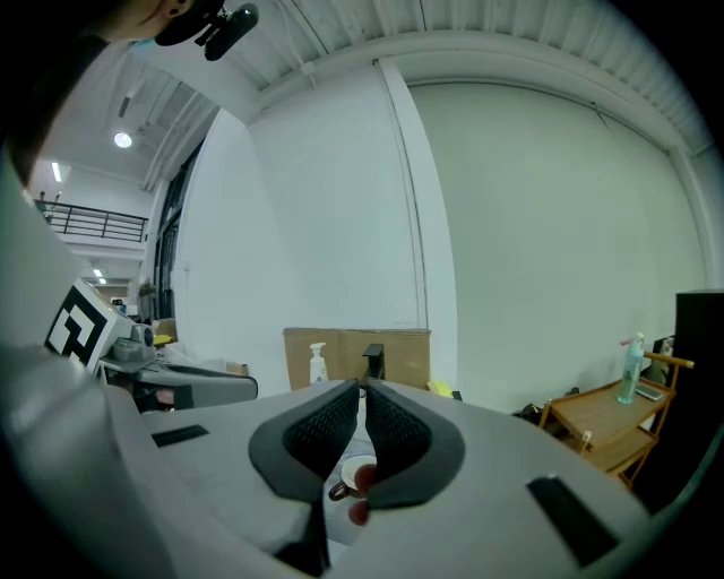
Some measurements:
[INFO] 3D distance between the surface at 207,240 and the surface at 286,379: 1.236m.
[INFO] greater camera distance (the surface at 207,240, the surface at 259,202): The surface at 207,240.
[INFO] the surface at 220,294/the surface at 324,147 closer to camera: The surface at 324,147.
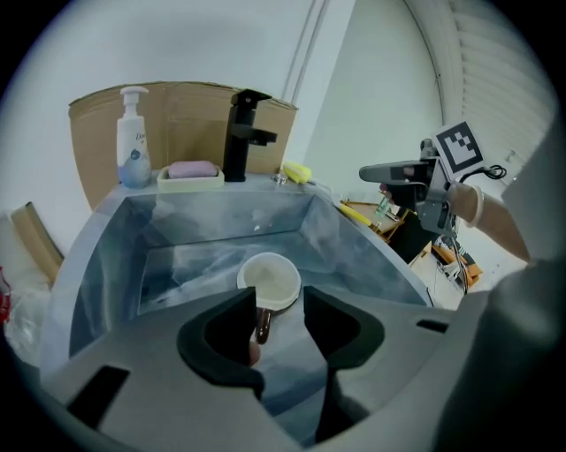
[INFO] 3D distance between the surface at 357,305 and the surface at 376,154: 1.317m.
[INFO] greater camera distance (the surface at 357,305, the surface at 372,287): The surface at 372,287.
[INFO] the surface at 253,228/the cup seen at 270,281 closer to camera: The cup seen at 270,281.
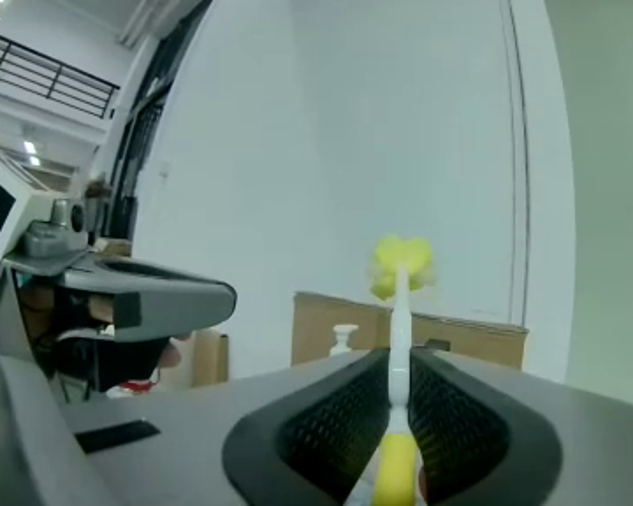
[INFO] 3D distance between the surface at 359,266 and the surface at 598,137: 0.793m.
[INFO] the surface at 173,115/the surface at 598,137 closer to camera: The surface at 598,137.
